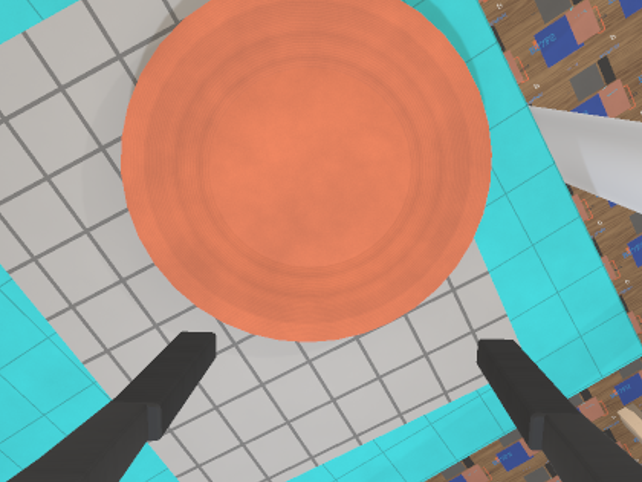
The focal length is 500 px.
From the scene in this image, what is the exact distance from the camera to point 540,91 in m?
1.121

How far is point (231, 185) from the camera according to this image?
1.106 ft

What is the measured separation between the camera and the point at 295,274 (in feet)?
1.176

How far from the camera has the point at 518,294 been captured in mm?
382

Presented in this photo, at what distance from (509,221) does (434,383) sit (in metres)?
0.145

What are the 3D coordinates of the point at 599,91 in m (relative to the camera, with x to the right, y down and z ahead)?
(0.650, -0.348, 1.129)

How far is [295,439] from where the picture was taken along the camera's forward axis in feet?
1.352

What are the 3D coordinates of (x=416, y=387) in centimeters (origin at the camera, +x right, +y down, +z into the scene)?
(7.8, 12.0, 40.3)

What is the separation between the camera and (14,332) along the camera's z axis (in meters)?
0.367

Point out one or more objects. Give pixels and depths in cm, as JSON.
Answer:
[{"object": "plate", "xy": [306, 158], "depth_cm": 33.4}]

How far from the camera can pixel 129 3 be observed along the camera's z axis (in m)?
0.303

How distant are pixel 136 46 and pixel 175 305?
0.575 ft

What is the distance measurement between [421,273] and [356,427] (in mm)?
151

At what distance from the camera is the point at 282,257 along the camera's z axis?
356 mm

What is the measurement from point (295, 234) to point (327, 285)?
0.044m
